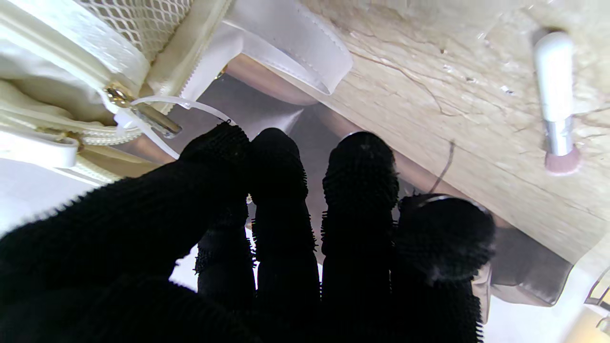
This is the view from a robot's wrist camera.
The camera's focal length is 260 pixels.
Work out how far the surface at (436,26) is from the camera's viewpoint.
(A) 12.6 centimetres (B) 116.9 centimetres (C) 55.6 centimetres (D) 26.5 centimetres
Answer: (A) 12.6 centimetres
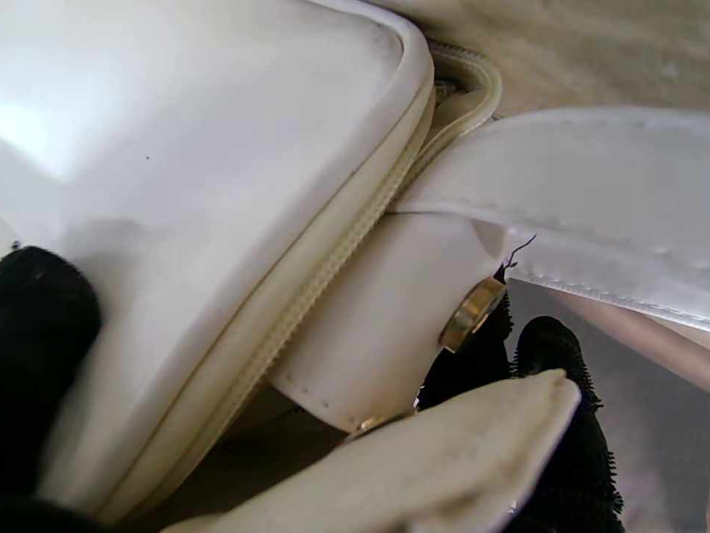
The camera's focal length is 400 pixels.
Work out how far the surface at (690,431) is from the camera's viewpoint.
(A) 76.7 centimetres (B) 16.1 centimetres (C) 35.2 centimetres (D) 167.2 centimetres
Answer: (C) 35.2 centimetres
